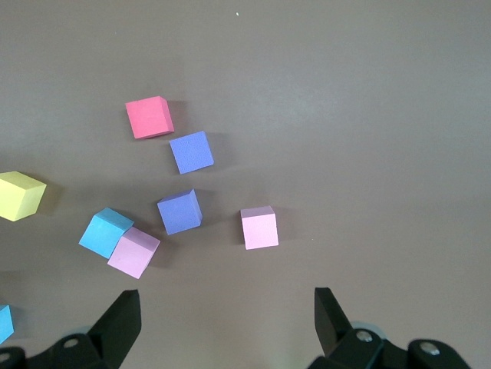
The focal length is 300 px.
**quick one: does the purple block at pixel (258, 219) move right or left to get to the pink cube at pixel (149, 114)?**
left

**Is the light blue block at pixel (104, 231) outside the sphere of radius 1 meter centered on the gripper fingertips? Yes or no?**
no

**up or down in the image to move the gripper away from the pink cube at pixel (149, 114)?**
down

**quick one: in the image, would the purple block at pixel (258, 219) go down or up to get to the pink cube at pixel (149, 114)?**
up

